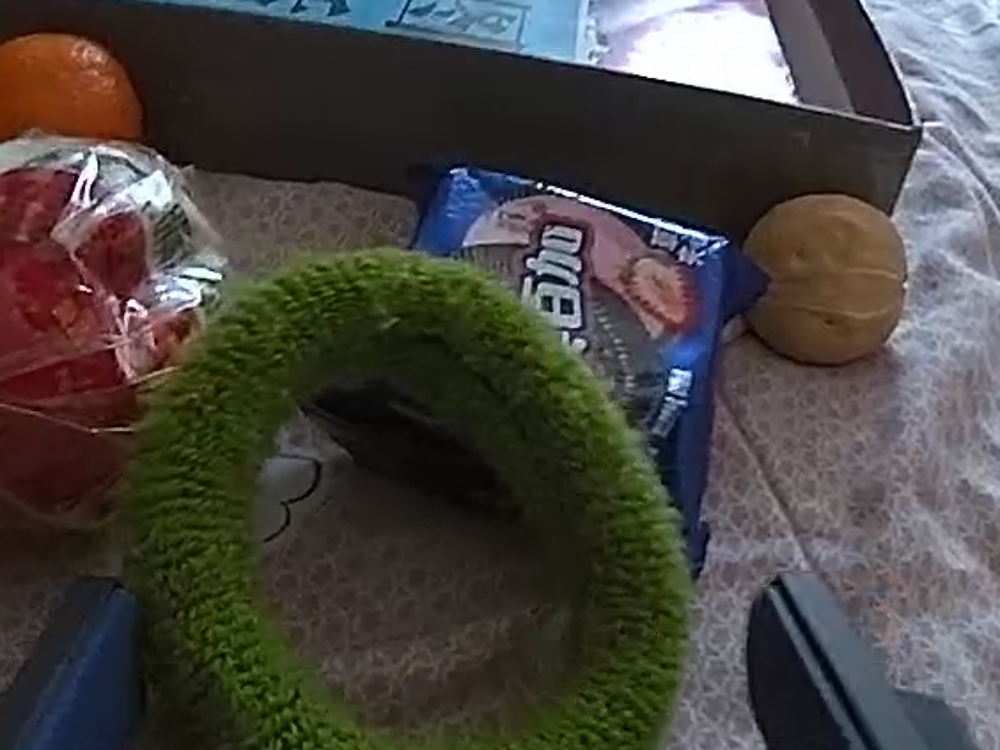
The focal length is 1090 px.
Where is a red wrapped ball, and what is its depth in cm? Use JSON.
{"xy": [31, 311], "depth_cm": 13.0}
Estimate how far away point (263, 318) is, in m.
0.132
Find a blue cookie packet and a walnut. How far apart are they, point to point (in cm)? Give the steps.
Blue cookie packet: pixel (607, 291), depth ≈ 17.5 cm
Walnut: pixel (827, 281), depth ≈ 19.4 cm
Difference across the image ≈ 4.5 cm
Depth difference = 19.4 − 17.5 = 1.9 cm
Straight-line distance = √(difference across the image² + depth difference²) = √(4.5² + 1.9²) = 4.9 cm
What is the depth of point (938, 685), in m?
0.146
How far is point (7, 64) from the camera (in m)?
0.195
